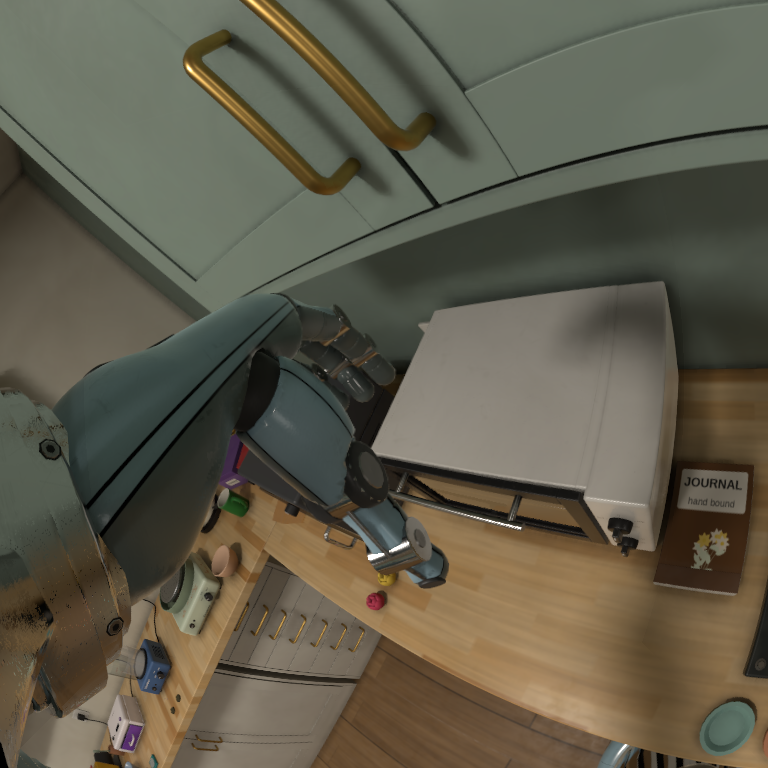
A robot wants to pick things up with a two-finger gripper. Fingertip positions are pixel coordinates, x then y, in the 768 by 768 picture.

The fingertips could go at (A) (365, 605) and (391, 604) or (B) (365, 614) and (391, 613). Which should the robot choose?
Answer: A

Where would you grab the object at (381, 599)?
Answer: [[375, 614], [381, 589]]

